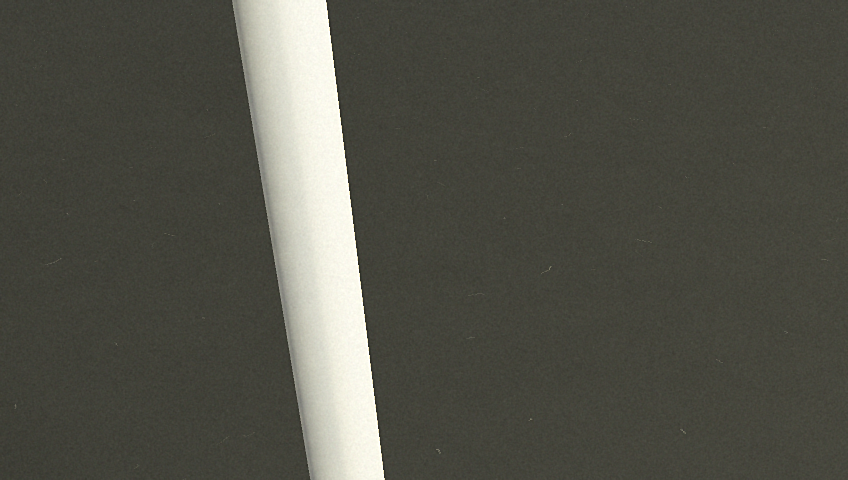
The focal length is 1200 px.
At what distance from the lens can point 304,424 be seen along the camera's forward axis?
0.601 ft

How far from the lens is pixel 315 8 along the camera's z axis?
14.9cm

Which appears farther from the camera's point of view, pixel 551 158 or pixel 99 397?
pixel 551 158

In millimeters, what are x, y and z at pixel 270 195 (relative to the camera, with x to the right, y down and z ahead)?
(-21, -6, 162)

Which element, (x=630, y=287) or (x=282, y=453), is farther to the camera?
(x=630, y=287)

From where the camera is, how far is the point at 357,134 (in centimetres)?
127.6

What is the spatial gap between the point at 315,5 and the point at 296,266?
0.037 meters

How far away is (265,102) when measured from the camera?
154 millimetres

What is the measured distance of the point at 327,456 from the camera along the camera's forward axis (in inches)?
7.21

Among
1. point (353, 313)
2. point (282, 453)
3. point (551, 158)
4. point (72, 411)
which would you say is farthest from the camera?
point (551, 158)

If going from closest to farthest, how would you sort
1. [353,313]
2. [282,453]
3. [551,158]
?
[353,313] < [282,453] < [551,158]

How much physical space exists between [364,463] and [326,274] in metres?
0.035

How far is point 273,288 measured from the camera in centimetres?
86.6

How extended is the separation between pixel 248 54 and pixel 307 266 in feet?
0.102

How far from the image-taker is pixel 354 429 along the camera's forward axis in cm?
18.1

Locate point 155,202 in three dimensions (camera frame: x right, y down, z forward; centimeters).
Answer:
(-24.2, -3.4, 107.6)

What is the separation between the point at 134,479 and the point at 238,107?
0.850 metres

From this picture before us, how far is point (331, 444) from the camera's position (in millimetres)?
182

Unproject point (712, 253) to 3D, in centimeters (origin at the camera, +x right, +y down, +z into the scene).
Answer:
(21.6, 1.0, 89.7)

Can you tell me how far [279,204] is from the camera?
16.2cm

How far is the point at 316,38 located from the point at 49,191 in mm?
1028

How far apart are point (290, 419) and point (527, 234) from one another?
1.105 ft
